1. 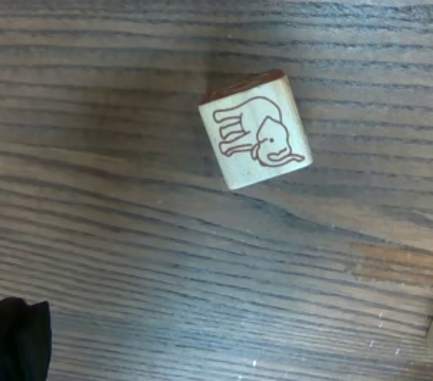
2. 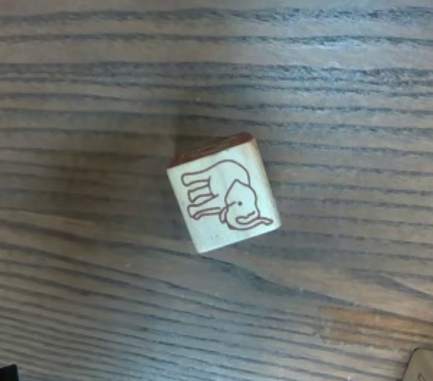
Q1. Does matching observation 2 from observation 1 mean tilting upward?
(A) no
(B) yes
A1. B

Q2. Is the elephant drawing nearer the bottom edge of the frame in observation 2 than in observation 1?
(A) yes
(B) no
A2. A

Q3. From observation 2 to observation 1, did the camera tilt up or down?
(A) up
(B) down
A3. B

